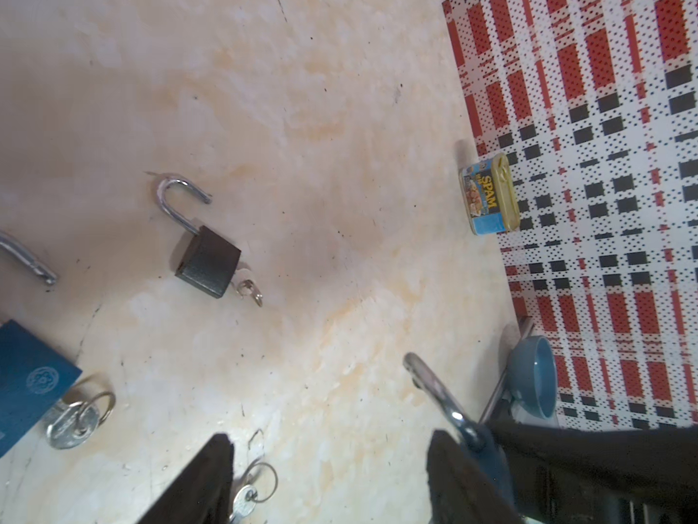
Gripper shoves the black padlock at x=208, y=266 sideways, camera view: which way does it go, right or left? left
Which way should the camera pan to push the black padlock out of the frame as quickly as possible: left or right? right
